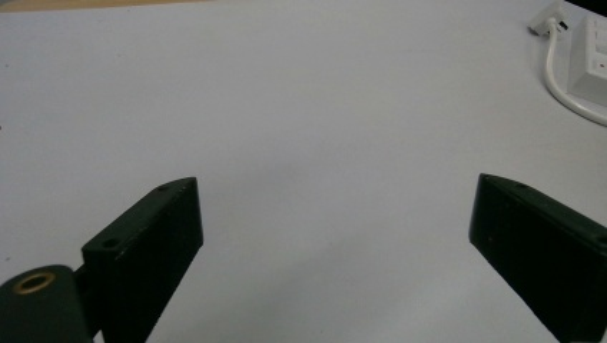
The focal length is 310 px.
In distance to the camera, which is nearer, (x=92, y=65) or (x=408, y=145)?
(x=408, y=145)

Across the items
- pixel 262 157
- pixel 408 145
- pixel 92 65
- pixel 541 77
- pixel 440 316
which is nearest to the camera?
pixel 440 316

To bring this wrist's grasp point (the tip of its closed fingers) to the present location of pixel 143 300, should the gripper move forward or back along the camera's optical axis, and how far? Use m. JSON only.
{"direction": "back", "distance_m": 0.045}

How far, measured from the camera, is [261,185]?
0.191m

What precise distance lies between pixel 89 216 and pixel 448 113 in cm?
26.7

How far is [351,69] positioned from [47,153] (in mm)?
245

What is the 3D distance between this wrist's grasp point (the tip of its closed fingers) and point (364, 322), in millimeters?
72

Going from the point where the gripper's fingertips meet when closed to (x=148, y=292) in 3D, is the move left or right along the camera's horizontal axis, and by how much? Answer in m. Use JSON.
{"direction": "left", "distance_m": 0.045}

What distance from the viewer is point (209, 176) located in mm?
191

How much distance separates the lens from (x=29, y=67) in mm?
245

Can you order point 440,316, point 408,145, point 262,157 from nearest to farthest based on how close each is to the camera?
point 440,316
point 262,157
point 408,145

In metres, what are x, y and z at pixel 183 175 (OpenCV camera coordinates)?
(-0.073, 0.002, 0.189)

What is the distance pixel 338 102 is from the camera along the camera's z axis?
0.256m

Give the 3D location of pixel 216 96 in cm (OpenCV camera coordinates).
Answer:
(-6.9, -6.0, 24.5)

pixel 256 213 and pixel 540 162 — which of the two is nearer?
pixel 256 213

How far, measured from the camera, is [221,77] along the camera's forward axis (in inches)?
10.35

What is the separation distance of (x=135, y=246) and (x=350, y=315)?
0.111 meters

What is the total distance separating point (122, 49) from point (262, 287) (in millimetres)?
253

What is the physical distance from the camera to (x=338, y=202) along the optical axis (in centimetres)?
18.8

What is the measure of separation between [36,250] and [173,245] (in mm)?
119

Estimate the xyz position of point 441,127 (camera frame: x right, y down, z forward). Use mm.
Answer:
(111, -35, 249)

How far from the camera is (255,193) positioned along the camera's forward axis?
0.186 m

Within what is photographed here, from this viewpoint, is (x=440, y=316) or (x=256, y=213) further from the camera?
(x=256, y=213)

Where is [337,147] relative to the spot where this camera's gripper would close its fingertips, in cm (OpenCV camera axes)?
(1.4, -2.4, 10.6)

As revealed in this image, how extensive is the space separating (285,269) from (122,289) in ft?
0.334

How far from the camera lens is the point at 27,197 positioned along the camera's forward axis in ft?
0.550

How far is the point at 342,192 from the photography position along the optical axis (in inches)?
7.63
